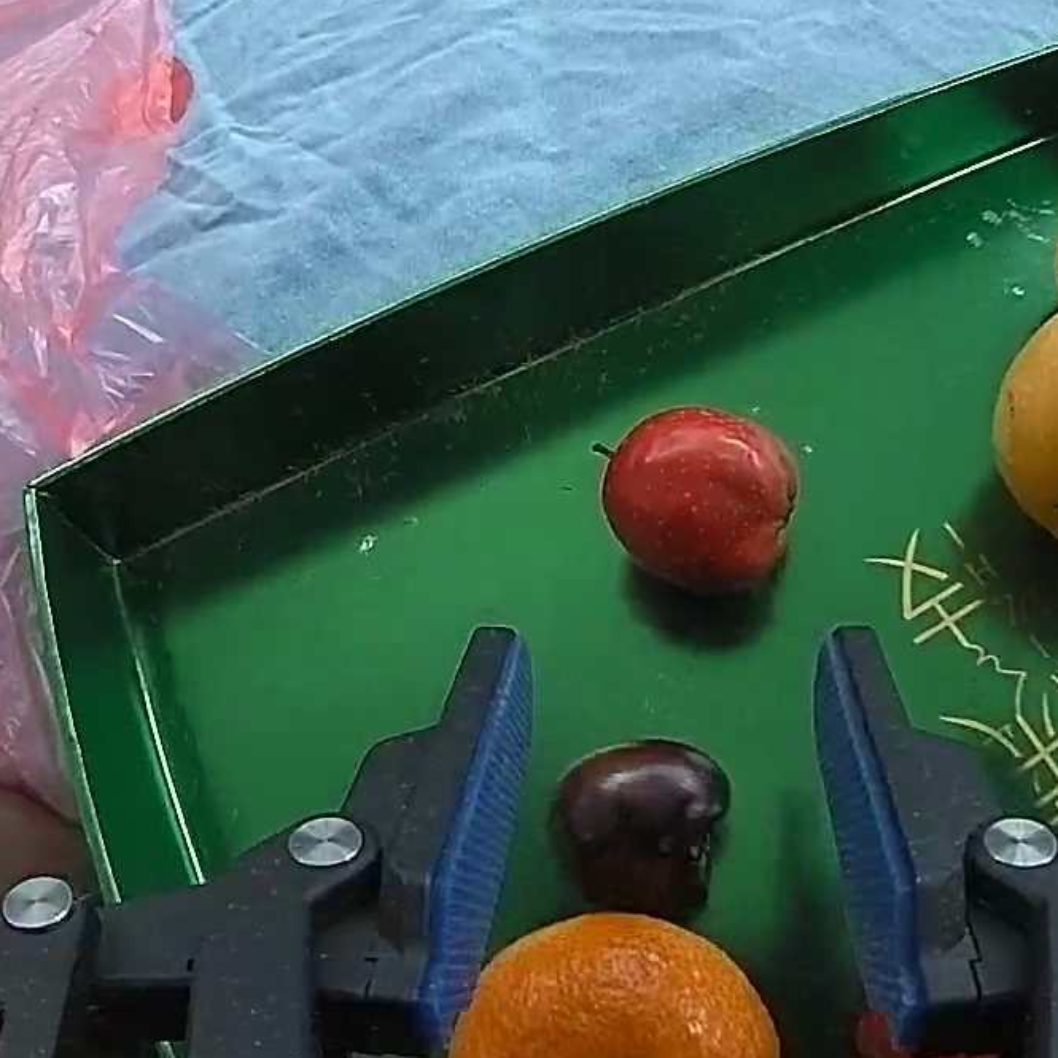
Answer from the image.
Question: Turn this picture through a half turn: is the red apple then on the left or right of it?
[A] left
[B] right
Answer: A

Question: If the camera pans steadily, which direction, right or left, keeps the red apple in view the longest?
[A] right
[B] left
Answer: A

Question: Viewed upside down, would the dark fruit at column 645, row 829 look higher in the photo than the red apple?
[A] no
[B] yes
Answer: B

